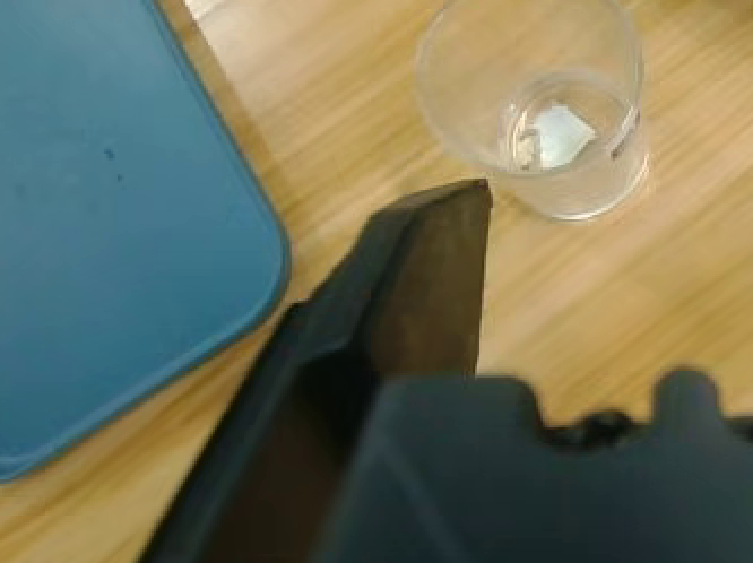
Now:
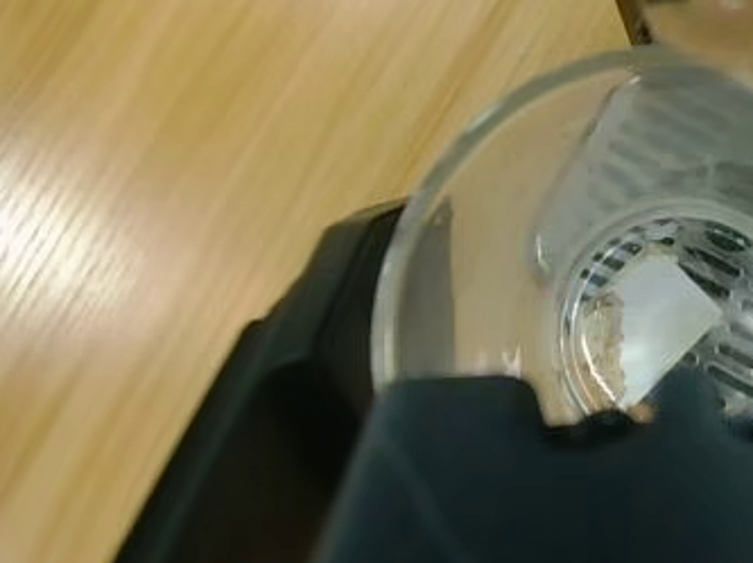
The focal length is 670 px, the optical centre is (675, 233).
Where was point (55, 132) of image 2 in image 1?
out of view
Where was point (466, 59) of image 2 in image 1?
out of view
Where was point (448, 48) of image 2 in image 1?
out of view
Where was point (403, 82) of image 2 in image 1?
out of view
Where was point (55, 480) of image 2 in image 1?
out of view
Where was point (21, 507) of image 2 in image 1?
out of view
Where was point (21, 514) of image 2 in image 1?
out of view
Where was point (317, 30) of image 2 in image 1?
out of view
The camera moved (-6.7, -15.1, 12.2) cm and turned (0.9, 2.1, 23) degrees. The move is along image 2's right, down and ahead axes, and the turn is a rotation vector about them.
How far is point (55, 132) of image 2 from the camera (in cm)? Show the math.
Same point in image 1: out of view, so can't triangulate
Depth by eye ≈ 20.5 cm
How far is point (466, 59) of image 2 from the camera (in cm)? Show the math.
Same point in image 1: out of view, so can't triangulate
Depth by eye ≈ 20.3 cm
